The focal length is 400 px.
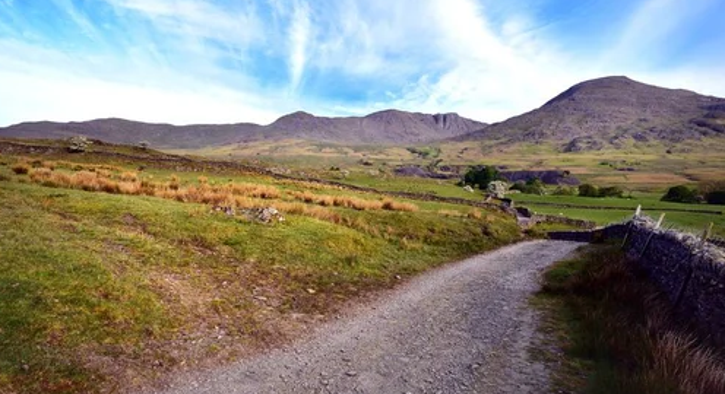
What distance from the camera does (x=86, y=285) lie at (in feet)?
31.0

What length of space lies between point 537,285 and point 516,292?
69.6 inches

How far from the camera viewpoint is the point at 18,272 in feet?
30.0

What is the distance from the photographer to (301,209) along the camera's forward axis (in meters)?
25.0

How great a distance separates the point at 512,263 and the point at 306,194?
18.1 m

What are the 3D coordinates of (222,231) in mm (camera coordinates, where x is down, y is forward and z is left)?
(1514, 17037, 6165)

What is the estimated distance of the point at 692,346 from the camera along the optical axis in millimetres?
9536

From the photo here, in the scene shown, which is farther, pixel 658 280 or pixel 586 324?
pixel 658 280

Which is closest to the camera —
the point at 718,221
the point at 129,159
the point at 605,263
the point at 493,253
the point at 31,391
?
the point at 31,391

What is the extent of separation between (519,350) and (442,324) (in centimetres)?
225

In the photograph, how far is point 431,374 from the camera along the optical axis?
8.60 metres

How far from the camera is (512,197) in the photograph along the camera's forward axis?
65.2m

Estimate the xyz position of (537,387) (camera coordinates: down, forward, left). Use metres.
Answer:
(3.82, 8.25, -3.46)

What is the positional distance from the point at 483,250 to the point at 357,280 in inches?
501

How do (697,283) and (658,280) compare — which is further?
(658,280)

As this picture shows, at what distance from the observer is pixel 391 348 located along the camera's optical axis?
9.89m

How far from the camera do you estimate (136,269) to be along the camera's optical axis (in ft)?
37.2

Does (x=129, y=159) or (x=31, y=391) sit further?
(x=129, y=159)

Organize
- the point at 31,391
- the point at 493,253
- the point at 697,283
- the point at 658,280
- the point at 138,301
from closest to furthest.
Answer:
1. the point at 31,391
2. the point at 138,301
3. the point at 697,283
4. the point at 658,280
5. the point at 493,253

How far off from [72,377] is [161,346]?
1.78m

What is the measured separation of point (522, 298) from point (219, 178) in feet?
114

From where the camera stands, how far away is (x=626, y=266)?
1737 cm

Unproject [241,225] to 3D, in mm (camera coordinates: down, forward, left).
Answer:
(1365, 18567, 5791)
